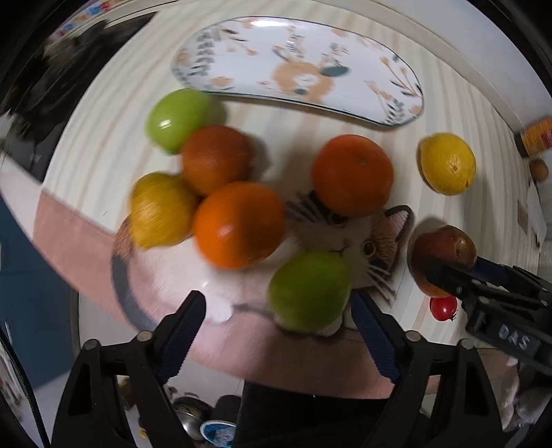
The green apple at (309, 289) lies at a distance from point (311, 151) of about 11.9 cm.
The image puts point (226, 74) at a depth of 17.0 cm.
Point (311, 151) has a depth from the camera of 17.6 cm.
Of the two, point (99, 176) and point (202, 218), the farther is point (99, 176).
